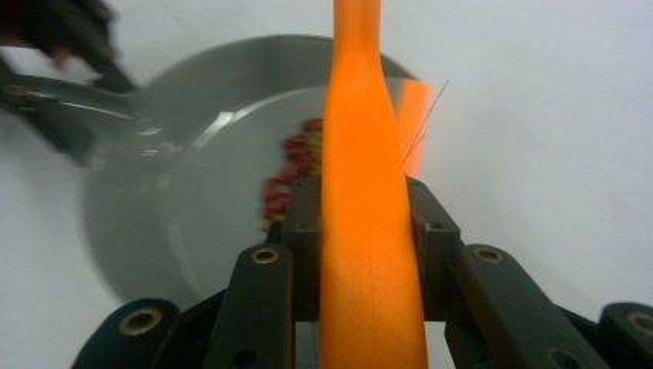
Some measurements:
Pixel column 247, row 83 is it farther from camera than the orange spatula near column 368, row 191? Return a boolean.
True
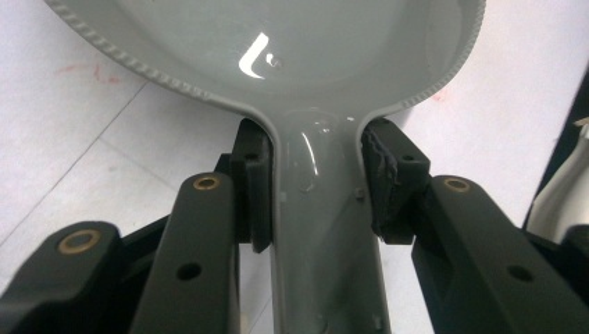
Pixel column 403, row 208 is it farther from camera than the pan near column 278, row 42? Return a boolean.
False
